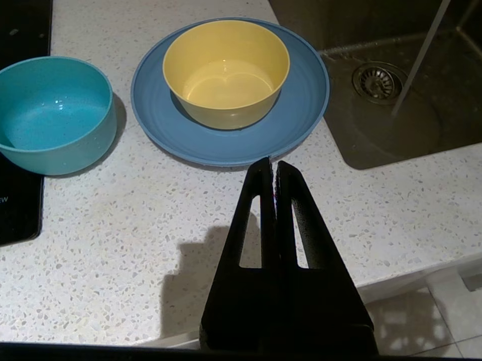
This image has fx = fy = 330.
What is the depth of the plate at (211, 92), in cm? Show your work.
Actual size ~ 20.1 cm
Endpoints: (130, 95), (328, 88)
Size in pixels = sqrt((328 - 130)**2 + (95 - 88)**2) = 198 px
Depth = focal length * actual size / size in pixels = 330 * 20.1 / 198 = 33.5 cm
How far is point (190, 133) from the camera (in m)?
0.34
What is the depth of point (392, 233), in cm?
29.5
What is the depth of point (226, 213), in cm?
30.8
